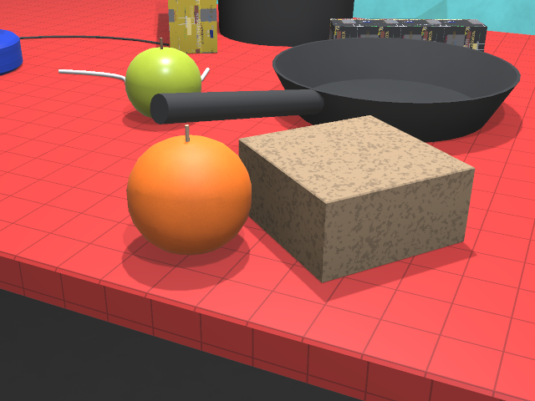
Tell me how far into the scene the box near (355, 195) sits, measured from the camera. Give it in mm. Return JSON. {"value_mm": 400}
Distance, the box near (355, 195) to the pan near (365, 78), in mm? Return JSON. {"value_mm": 417}
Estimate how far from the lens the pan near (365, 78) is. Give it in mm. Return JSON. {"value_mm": 790}
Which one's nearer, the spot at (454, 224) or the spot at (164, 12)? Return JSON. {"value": "spot at (454, 224)"}
